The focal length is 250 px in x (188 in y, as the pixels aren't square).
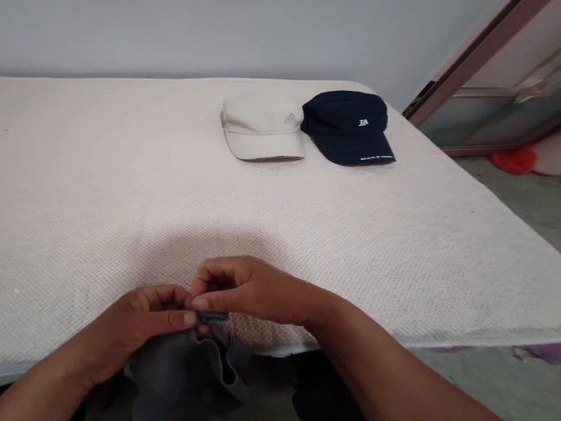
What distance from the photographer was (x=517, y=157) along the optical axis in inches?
55.19

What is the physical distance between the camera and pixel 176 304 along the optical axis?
24.7 centimetres

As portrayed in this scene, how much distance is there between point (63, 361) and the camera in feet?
0.558

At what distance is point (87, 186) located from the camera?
13.88 inches

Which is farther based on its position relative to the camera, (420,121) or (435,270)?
(420,121)

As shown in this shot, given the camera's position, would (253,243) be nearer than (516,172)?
Yes

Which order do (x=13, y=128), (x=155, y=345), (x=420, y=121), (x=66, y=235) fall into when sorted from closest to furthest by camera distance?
1. (x=155, y=345)
2. (x=66, y=235)
3. (x=13, y=128)
4. (x=420, y=121)

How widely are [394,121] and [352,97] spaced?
0.551ft

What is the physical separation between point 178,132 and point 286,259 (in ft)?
1.302

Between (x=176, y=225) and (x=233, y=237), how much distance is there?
3.48 inches

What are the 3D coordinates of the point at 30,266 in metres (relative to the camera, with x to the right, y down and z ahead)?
(-0.320, 0.100, 0.263)

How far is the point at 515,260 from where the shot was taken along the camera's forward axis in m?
0.467

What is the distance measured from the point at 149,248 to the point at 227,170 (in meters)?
0.229

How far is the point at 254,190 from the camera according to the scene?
0.432m

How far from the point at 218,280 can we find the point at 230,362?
0.324 ft

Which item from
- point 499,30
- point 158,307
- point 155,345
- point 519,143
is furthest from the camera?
point 519,143

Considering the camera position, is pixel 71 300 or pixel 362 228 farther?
pixel 362 228

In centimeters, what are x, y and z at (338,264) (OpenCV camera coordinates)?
(7.3, 9.7, 38.4)

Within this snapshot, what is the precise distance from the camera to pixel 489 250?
468 millimetres

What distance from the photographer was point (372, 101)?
1.827 ft

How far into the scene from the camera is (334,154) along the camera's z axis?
53.3cm

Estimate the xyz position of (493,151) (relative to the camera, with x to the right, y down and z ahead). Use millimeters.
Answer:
(946, -375, 1415)

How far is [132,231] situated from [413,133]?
2.186 feet
